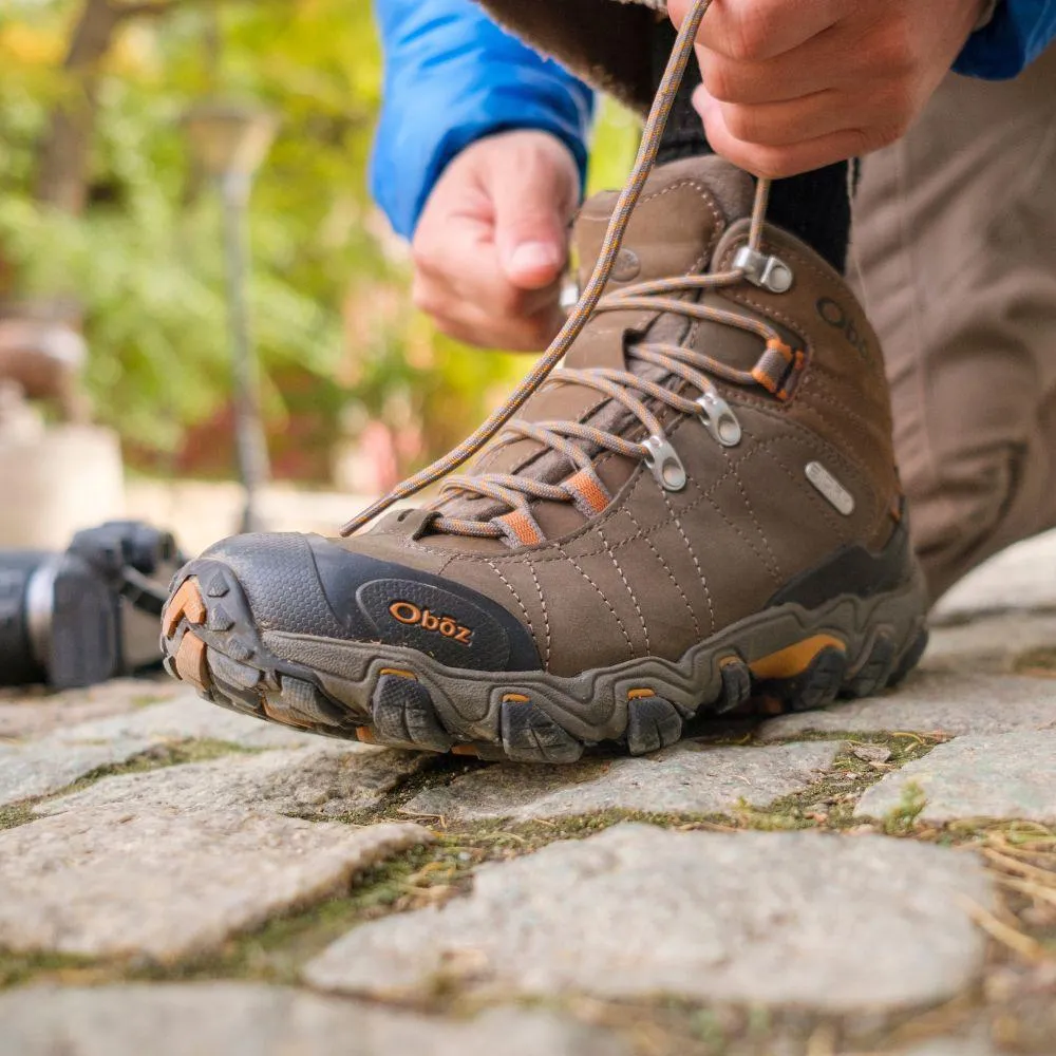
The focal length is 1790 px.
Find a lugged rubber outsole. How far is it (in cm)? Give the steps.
Location: (531, 701)
Edge pixels: (172, 675), (922, 654)
Apparent span = sqrt((922 - 172)^2 + (675 - 654)^2) = 750 px
Actual span ≈ 26.4 cm
Depth = focal length * actual span / apparent span = 1790 * 26.4 / 750 = 63.0 cm
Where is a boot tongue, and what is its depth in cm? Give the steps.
Location: (643, 257)
Edge pixels: (463, 542), (716, 158)
Apparent span = sqrt((716 - 463)^2 + (542 - 158)^2) = 460 px
Actual span ≈ 18.2 cm
Depth = focal length * actual span / apparent span = 1790 * 18.2 / 460 = 70.8 cm
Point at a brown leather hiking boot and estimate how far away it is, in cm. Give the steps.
Location: (607, 527)
Edge pixels: (232, 706), (882, 374)
Apparent span = sqrt((882 - 232)^2 + (706 - 374)^2) = 730 px
Actual span ≈ 27.7 cm
Depth = focal length * actual span / apparent span = 1790 * 27.7 / 730 = 67.9 cm
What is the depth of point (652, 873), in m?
0.521
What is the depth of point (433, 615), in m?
0.625
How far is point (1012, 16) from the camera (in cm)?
68.4
